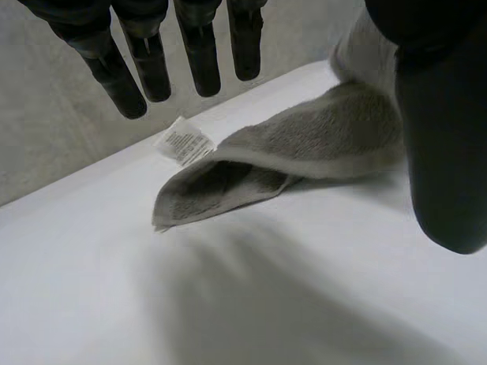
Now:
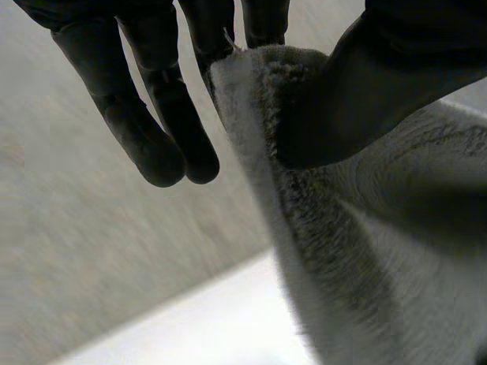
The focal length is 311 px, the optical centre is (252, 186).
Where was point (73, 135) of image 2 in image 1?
out of view
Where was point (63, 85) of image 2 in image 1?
out of view
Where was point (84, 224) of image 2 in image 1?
out of view
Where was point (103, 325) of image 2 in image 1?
out of view
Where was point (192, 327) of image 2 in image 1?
[69, 197]
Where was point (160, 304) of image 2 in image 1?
[34, 187]
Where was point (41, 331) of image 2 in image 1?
out of view
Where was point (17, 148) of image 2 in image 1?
out of view
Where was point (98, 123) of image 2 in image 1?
out of view
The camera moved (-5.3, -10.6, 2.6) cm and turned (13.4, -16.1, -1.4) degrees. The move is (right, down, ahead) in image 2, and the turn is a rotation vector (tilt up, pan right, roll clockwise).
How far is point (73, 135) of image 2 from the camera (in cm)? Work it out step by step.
Match in image 1: out of view, so can't triangulate
Depth by eye ≈ 59.9 cm
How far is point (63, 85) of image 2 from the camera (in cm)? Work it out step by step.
Match in image 1: out of view, so can't triangulate
Depth by eye ≈ 59.2 cm
